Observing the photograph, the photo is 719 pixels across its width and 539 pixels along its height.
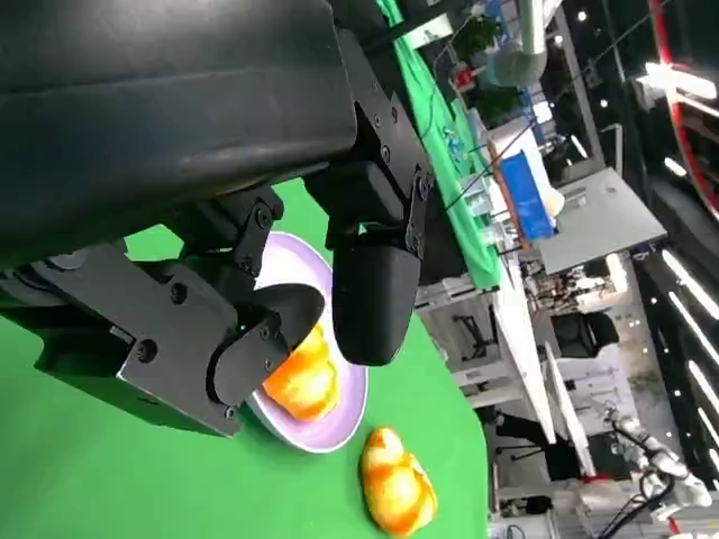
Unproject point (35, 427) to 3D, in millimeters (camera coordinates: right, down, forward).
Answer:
(-153, 73, 203)

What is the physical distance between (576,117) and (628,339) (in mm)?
2308

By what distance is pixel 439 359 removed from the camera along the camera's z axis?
76.7cm

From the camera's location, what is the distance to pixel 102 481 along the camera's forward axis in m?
0.221

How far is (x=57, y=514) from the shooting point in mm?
200

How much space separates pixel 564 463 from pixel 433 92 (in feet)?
8.324

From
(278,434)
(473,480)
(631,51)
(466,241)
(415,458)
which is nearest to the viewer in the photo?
(278,434)

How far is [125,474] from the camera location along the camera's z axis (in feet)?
0.759

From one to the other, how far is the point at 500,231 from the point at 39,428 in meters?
1.137

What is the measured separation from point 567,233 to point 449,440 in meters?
1.131

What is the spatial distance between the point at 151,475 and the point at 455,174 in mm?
965

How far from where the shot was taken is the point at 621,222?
1486mm

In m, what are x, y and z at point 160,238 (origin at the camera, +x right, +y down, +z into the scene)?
(-0.143, -0.023, 0.307)

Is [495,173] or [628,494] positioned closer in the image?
[495,173]

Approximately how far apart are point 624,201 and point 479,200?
76.5 centimetres

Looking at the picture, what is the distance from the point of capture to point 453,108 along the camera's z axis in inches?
52.87

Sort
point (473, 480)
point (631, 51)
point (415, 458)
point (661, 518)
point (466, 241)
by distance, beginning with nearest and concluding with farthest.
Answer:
point (415, 458)
point (473, 480)
point (466, 241)
point (661, 518)
point (631, 51)

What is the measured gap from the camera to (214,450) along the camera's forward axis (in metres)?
0.287

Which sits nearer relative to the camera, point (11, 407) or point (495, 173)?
point (11, 407)

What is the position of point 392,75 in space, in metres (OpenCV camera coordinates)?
(0.055, -0.399, 0.897)

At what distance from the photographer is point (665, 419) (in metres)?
4.134

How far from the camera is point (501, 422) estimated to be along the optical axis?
3.228 metres

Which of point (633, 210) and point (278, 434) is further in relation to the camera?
point (633, 210)
